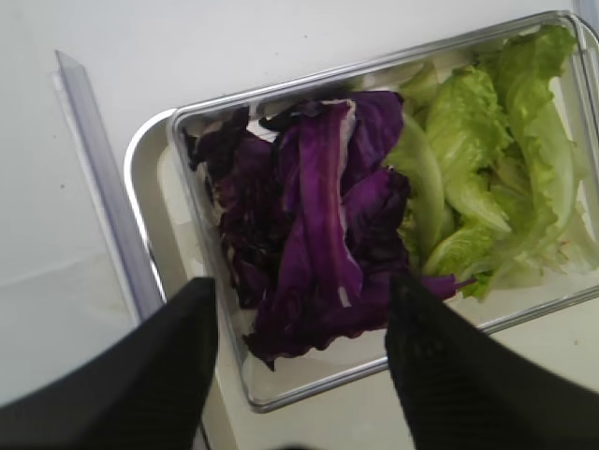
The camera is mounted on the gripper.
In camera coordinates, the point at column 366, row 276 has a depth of 0.222 m.
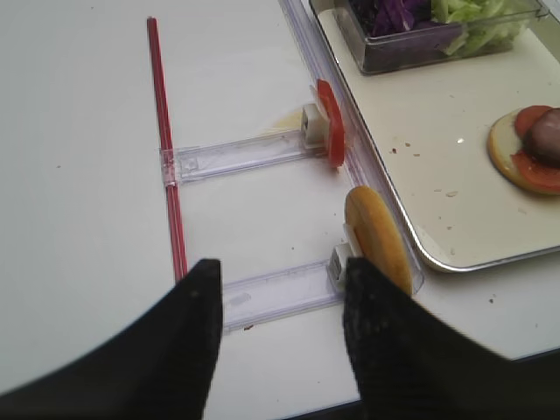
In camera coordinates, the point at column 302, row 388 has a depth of 0.296 m.
